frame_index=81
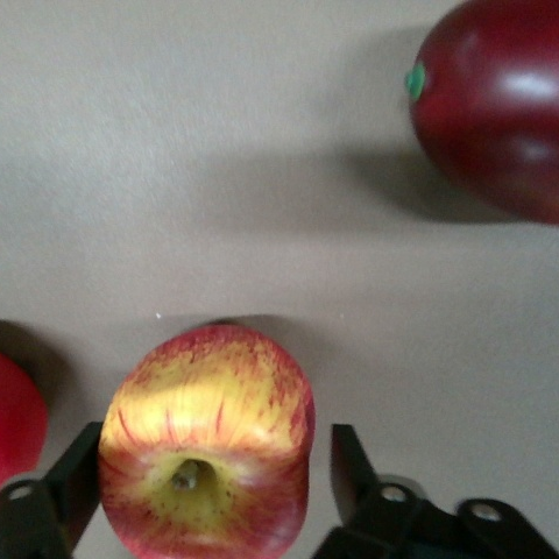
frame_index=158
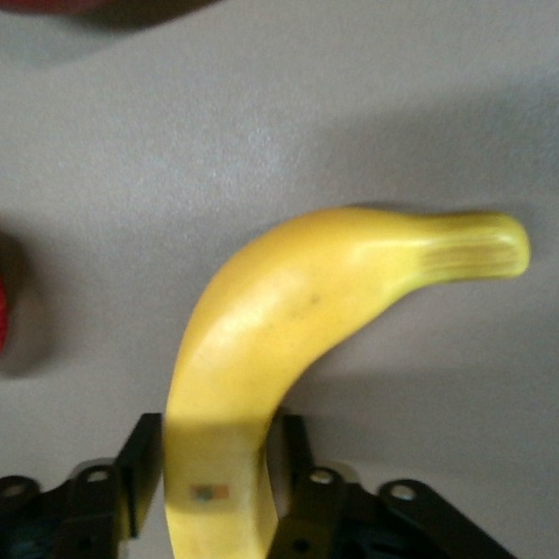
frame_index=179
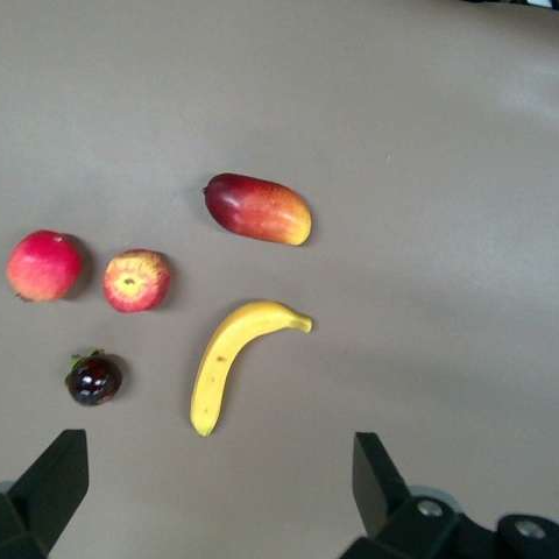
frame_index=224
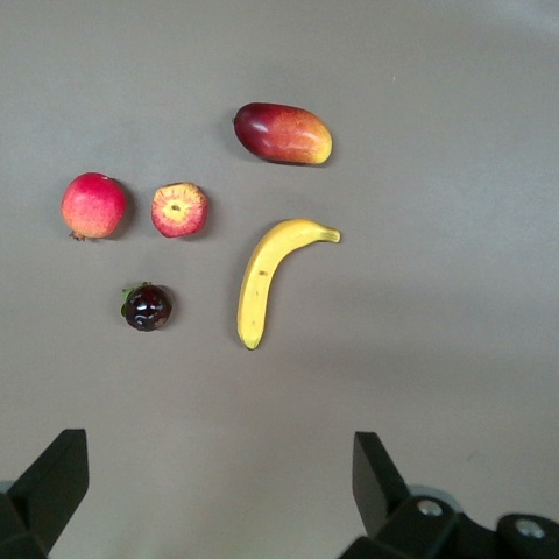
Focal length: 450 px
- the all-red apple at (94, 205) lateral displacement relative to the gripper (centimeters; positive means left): 17.1
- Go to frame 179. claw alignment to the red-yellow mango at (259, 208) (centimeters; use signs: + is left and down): -2.1, -11.4
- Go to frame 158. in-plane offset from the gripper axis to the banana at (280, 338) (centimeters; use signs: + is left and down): -1.9, -5.3
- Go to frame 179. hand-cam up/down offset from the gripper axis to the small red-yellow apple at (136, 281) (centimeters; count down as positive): -3.8
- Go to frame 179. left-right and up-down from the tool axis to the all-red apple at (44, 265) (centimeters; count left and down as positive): 20.9, -5.4
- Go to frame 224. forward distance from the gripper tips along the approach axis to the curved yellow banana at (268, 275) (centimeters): 41.0
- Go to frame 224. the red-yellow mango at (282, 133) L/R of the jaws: right
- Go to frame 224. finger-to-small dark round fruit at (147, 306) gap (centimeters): 42.4
